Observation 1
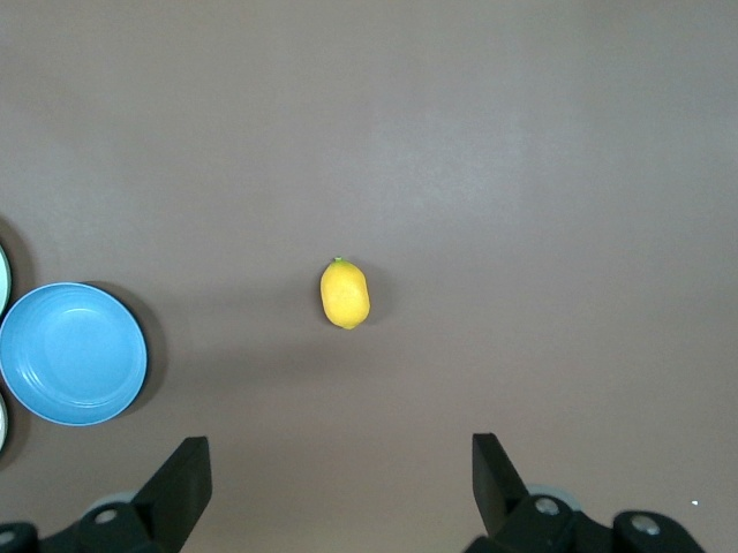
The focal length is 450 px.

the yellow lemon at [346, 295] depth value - 21.8 in.
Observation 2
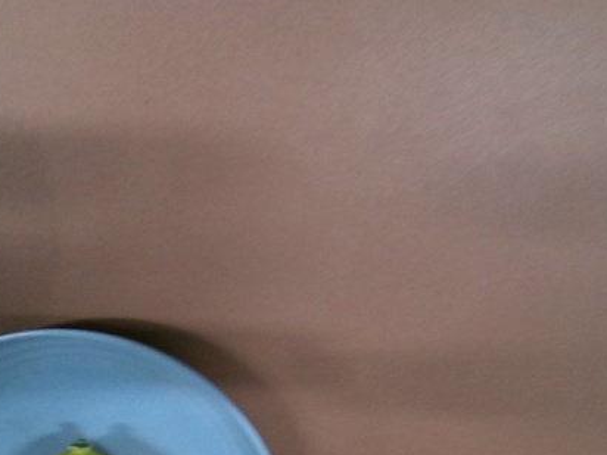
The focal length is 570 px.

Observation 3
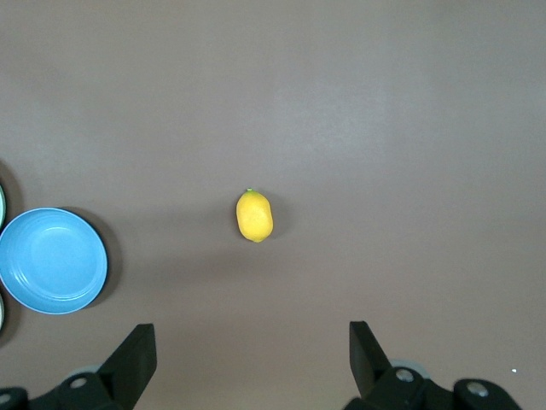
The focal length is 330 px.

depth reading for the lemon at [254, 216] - 21.6 in.
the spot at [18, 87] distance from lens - 22.5 in.
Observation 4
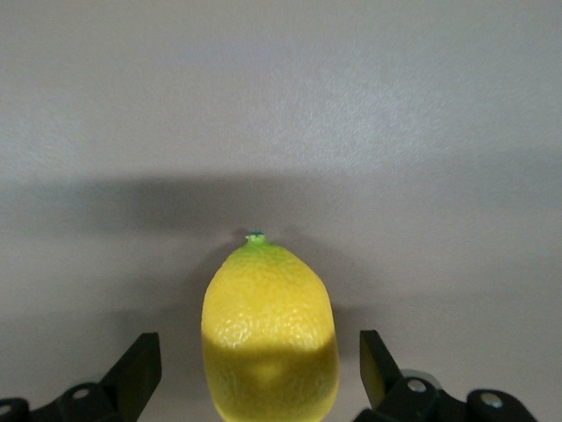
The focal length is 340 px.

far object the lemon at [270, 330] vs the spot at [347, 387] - The spot at [347, 387].
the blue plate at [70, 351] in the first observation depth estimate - 24.0 in.
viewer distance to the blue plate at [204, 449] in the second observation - 10.4 in.
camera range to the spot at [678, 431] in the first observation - 24.8 in.
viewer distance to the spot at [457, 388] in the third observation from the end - 10.9 in.
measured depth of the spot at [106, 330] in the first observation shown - 23.9 in.
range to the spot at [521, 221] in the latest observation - 7.0 in.
